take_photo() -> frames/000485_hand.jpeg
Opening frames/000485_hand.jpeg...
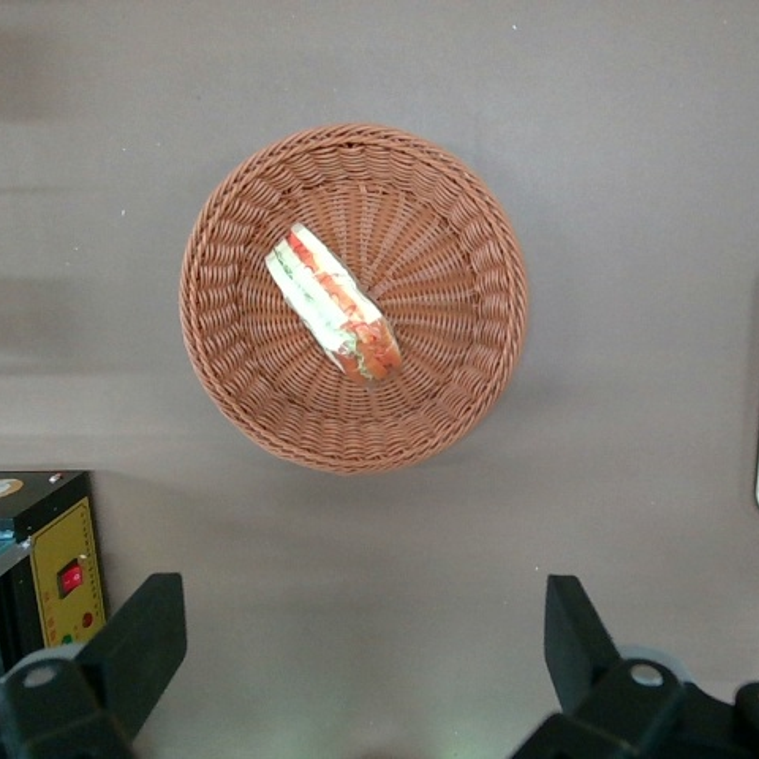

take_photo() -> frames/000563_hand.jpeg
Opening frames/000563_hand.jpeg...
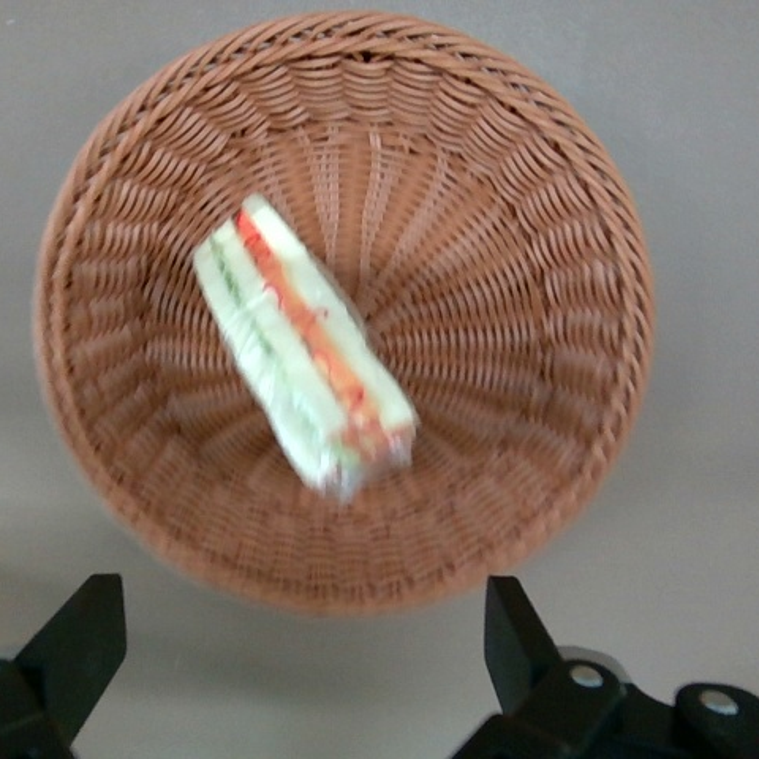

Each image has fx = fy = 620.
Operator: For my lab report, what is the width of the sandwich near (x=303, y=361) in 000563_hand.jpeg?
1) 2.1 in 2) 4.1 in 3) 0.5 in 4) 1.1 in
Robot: 1
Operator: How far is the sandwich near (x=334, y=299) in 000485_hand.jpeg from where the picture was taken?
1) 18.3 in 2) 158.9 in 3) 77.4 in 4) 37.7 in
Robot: 1
